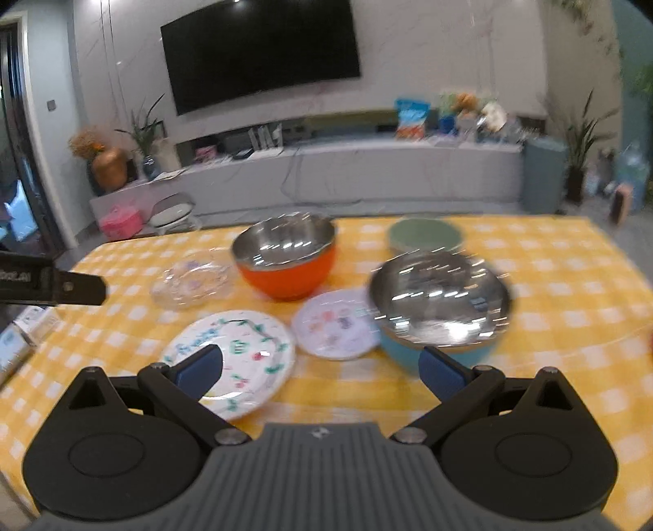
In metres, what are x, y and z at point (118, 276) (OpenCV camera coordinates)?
(-0.383, 0.003, 0.488)

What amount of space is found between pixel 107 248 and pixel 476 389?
2.641 feet

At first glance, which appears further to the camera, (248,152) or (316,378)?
(248,152)

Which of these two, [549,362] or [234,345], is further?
[234,345]

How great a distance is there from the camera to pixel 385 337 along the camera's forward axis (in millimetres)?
218

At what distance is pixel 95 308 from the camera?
0.407 metres

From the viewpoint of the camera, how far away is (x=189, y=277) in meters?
0.437

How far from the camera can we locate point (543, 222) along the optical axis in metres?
0.441

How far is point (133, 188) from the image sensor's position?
1.822 m

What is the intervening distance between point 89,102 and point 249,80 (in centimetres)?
157.1

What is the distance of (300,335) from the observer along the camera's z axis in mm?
305

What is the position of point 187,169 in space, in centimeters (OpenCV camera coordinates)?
(-88.8, -69.7, 180.2)

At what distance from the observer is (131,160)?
6.397 feet

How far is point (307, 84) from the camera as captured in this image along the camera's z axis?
152.6 centimetres

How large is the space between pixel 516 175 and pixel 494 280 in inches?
61.69

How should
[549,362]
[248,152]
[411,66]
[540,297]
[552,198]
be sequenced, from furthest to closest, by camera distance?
[248,152]
[411,66]
[552,198]
[540,297]
[549,362]

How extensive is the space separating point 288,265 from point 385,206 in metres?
1.354

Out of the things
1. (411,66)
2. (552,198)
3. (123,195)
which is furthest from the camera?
(123,195)

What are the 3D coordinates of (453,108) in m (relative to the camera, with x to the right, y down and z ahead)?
(0.749, -0.945, 1.439)

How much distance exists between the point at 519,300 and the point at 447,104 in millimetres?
1593

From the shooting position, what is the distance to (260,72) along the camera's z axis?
1443mm

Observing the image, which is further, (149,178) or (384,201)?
(149,178)

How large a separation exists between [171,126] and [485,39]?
2.096m
